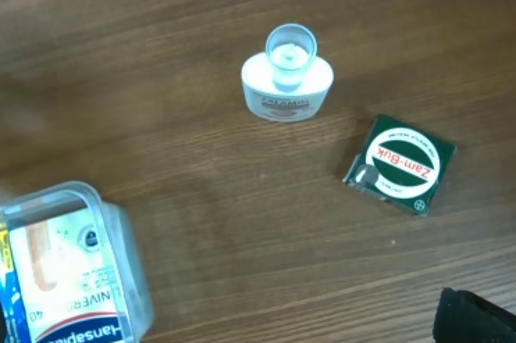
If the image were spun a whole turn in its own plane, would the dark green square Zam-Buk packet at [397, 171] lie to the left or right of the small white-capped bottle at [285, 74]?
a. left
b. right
b
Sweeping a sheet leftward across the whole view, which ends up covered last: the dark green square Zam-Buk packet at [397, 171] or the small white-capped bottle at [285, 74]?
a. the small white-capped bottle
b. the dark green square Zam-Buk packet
a
